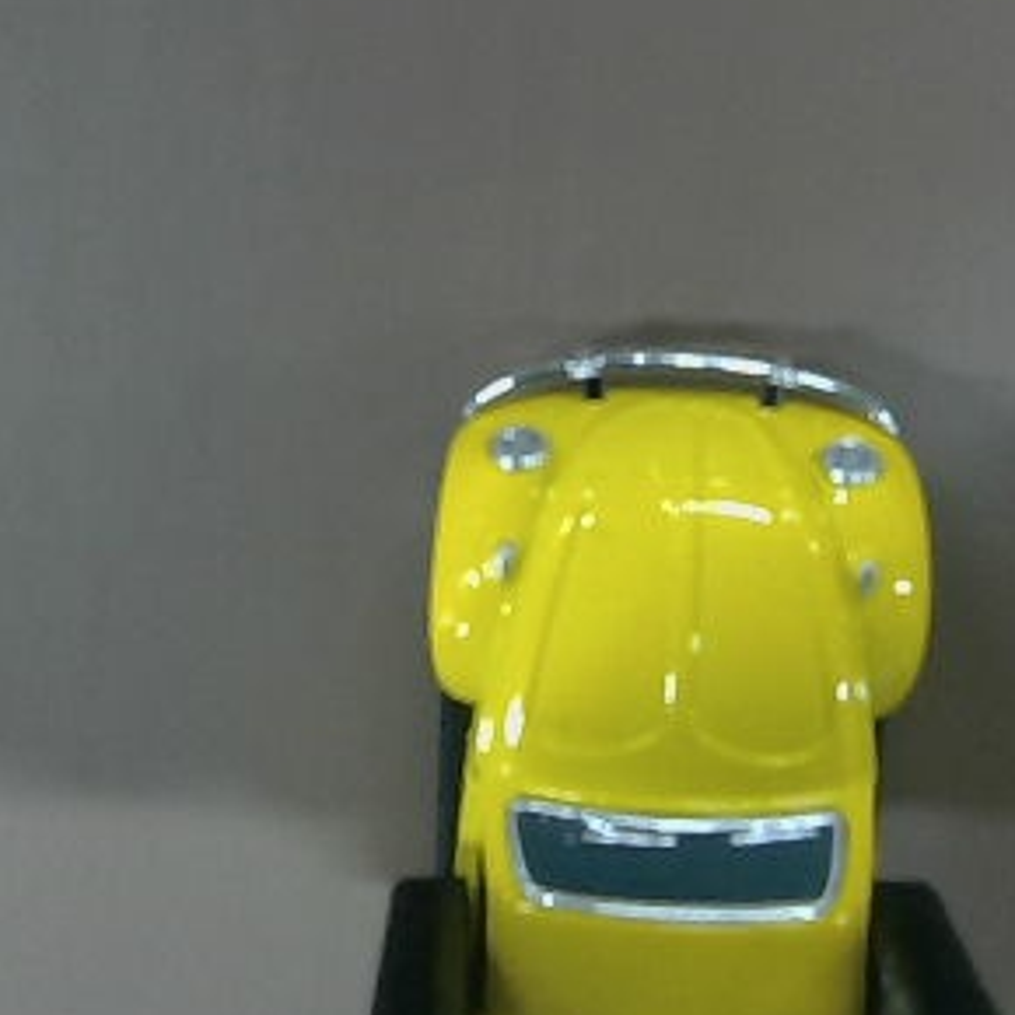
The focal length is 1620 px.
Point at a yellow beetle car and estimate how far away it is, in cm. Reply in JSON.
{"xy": [684, 533], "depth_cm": 13.9}
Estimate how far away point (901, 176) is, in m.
0.17
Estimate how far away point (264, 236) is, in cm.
16.8
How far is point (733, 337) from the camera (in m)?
0.17
